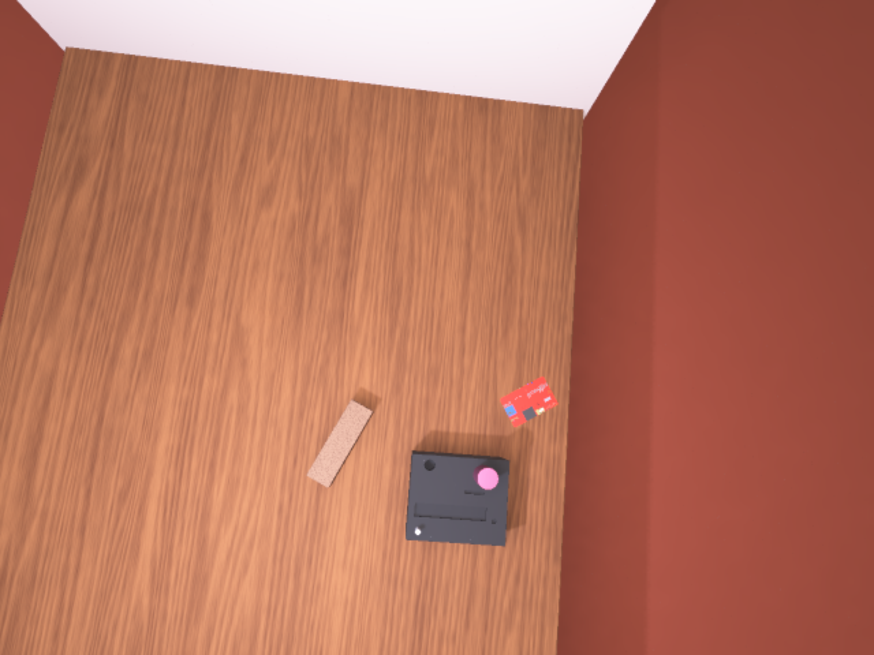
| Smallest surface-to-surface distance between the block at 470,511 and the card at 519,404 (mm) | 55 mm |
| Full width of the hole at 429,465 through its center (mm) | 17 mm |
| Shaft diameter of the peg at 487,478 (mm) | 29 mm |
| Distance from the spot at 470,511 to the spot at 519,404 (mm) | 200 mm |
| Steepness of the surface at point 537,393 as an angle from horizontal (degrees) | 0° |
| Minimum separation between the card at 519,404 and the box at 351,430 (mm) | 213 mm |
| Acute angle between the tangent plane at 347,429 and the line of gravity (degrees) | 90° |
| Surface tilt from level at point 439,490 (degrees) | 0° |
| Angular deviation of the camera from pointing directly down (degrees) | 10° |
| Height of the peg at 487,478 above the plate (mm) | 50 mm |
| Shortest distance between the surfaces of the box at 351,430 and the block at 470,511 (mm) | 86 mm |
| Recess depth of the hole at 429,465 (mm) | 21 mm |
